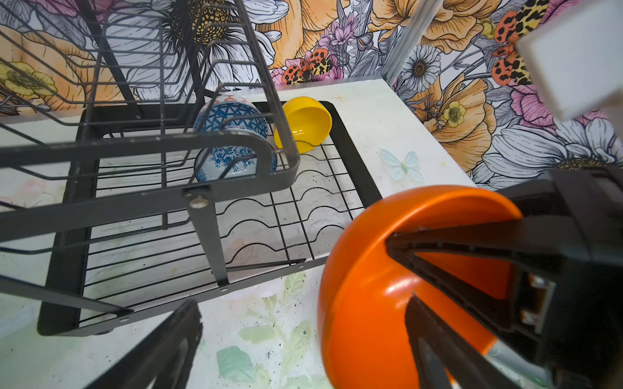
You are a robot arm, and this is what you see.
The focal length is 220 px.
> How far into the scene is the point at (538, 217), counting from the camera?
95 mm
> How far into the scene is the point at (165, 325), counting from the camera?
74 mm
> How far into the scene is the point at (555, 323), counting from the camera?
93 mm
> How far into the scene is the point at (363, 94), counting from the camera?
621 mm
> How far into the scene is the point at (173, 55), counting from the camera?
415 mm
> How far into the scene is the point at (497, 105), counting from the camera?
521 mm
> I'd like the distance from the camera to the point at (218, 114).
313 mm
